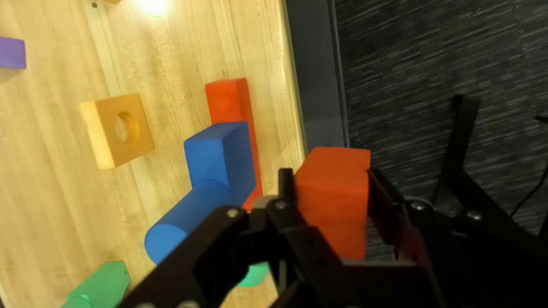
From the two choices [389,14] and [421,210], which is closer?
[421,210]

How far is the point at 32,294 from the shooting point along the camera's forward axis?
556 mm

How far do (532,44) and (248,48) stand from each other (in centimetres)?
123.5

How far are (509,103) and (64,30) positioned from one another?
1384 mm

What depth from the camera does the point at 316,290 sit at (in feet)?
0.240

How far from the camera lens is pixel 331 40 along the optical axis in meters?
1.273

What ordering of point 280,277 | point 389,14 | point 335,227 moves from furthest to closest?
point 389,14 > point 335,227 > point 280,277

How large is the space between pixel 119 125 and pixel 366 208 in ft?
1.029

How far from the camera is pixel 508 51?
1.128 meters

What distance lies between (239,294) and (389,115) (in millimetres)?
1061

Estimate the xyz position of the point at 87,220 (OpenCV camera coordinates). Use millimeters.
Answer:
(-285, 101, 478)

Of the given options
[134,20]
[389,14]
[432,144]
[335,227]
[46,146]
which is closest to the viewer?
[335,227]

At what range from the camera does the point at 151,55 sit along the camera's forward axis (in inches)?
14.83

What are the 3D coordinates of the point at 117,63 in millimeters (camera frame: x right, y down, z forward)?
(-195, -113, 390)

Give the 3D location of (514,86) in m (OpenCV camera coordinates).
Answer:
(0.884, -0.248, 1.155)

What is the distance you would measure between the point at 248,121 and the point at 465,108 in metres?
1.100

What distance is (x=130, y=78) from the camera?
39.2 centimetres

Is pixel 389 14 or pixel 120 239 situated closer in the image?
pixel 120 239

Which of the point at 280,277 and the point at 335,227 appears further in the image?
the point at 335,227

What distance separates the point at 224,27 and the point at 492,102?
3.985 feet

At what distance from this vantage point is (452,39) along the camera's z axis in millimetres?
1159

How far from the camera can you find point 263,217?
0.404 ft

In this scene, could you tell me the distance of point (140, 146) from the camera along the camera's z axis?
15.16 inches
